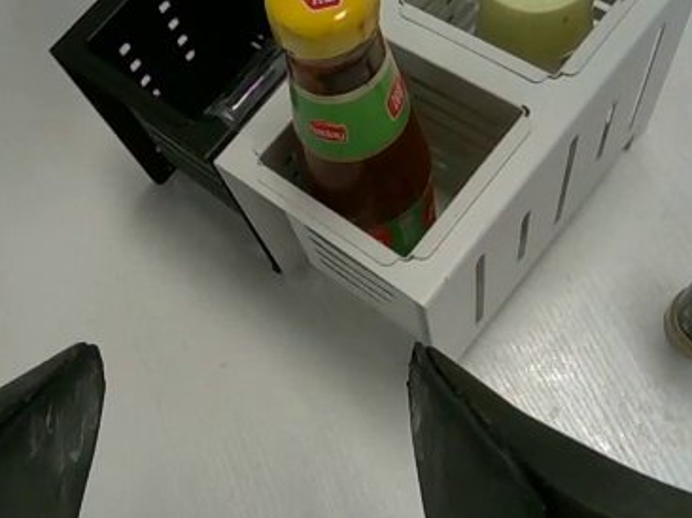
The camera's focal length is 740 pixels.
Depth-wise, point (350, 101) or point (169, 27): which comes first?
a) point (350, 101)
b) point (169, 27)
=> a
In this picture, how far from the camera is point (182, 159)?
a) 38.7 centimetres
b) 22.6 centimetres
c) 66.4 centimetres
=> a
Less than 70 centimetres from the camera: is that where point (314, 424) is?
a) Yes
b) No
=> a
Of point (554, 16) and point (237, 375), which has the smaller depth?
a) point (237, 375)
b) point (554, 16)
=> b
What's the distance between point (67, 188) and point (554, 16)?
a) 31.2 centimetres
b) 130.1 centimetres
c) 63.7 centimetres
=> a
